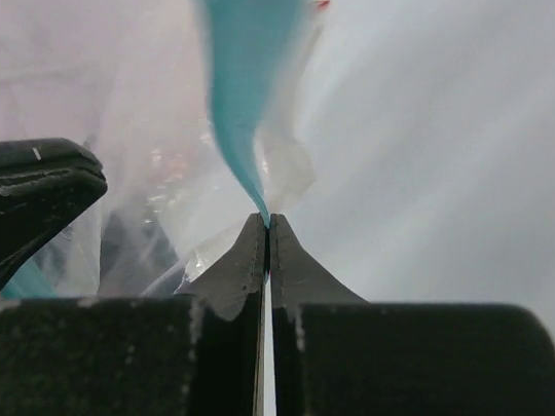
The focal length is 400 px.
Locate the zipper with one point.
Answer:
(245, 50)

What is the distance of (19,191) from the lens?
8.6 centimetres

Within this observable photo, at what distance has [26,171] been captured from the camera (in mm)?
89

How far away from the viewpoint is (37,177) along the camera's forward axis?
0.09 m

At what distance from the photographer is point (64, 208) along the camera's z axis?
9.4cm

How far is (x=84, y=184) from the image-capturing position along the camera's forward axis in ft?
0.32

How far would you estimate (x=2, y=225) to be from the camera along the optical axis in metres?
0.08
